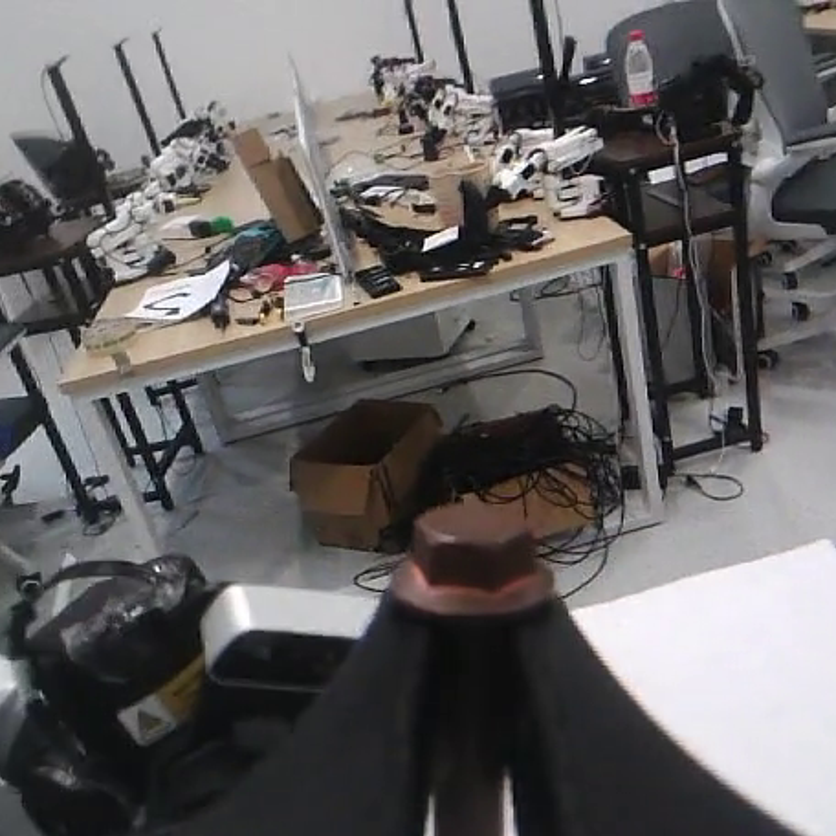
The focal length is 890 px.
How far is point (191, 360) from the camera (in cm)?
182.3
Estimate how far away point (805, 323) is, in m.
2.872
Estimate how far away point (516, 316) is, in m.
3.571
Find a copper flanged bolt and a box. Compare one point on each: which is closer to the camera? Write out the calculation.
Copper flanged bolt: at (472, 567), depth: about 10.7 cm
Box: at (352, 477), depth: about 222.4 cm
Depths: 10.7 < 222.4
Closer: copper flanged bolt
